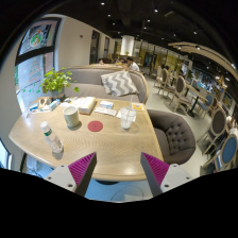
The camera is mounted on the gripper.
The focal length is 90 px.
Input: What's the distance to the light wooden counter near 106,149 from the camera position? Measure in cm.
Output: 41.8 cm
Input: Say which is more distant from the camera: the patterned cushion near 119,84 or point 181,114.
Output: Point 181,114
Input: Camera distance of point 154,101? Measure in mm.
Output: 2527 mm
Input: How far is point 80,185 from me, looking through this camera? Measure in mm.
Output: 69 mm
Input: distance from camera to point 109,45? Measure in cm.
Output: 447.5 cm
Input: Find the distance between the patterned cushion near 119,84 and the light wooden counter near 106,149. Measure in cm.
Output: 109.9 cm
